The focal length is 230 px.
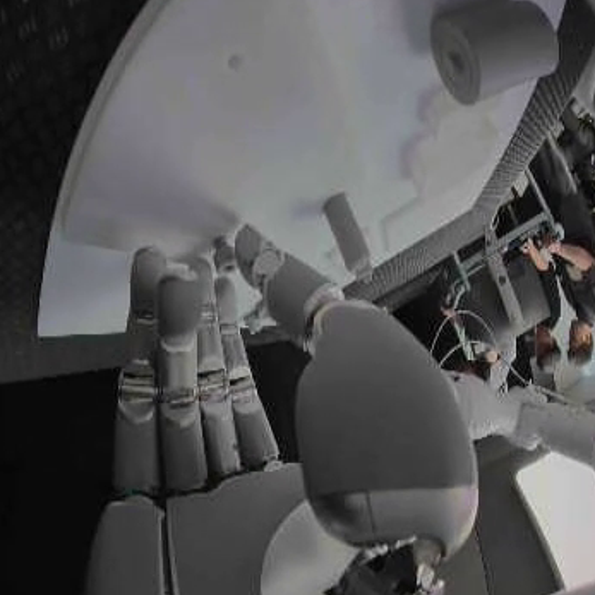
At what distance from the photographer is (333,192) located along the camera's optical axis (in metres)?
0.134

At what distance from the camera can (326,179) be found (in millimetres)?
122

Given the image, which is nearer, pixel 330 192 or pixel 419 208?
pixel 330 192

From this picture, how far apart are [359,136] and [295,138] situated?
3.9cm

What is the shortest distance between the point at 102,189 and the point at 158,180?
21mm

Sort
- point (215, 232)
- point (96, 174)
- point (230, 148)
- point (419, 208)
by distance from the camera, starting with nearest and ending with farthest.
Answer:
point (96, 174) < point (230, 148) < point (215, 232) < point (419, 208)

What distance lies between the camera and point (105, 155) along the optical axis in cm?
5.4

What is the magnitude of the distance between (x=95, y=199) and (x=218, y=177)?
49 millimetres

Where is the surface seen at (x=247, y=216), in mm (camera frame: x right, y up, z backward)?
(-26, 34, -118)

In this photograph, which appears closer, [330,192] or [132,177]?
[132,177]

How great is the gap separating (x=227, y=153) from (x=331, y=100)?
4.5cm

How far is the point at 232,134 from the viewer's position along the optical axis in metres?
0.076

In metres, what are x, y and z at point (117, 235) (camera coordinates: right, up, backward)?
(-0.077, 0.024, -0.081)

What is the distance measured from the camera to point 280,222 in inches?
5.32

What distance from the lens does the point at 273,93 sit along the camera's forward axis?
70mm

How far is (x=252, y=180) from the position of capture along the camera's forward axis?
100 mm

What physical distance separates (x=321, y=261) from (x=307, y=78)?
0.594 ft

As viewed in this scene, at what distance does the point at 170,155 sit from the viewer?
69 millimetres

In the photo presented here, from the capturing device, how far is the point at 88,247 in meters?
0.081

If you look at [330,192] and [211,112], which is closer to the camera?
[211,112]

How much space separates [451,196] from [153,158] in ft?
0.966

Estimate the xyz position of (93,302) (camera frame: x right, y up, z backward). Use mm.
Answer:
(-135, 2, -117)

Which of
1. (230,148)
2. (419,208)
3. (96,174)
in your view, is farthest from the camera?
(419,208)
